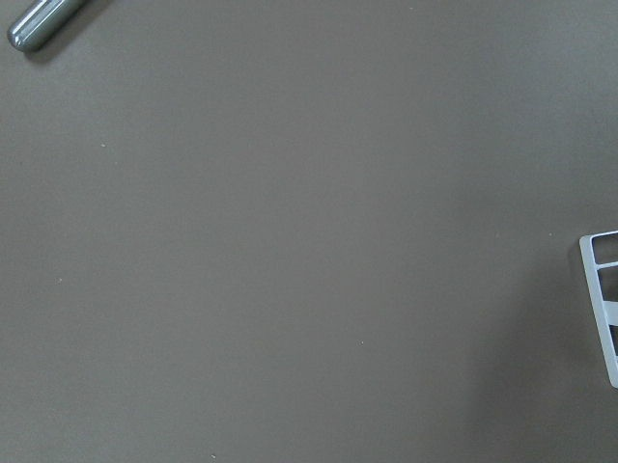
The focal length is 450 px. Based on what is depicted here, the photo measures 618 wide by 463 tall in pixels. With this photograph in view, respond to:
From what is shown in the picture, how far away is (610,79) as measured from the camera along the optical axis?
39.7 cm

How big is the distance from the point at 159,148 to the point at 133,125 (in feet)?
0.094

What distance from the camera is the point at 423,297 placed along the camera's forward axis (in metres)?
0.375

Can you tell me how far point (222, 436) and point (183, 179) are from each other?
211 millimetres

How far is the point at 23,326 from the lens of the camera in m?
0.359

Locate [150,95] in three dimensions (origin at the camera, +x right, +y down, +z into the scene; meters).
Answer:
(-0.134, -0.117, 0.377)

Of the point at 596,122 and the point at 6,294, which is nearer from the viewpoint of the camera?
the point at 6,294

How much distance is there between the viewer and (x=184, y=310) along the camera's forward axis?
1.199 ft

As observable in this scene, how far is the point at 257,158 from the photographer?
37.7 centimetres

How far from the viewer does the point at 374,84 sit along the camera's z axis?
0.387 m

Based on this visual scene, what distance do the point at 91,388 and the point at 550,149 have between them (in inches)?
17.03

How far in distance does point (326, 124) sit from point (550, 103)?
7.81 inches

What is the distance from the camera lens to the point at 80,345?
360 millimetres

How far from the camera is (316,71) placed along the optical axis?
386mm

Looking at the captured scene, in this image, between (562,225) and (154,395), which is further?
(562,225)

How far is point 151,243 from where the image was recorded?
0.368m

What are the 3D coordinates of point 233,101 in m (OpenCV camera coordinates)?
(-0.065, -0.112, 0.380)

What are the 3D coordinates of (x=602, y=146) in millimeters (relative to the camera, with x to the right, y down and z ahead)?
(256, -77, 392)

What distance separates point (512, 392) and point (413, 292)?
0.380ft

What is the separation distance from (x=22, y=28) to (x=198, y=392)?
1.076ft
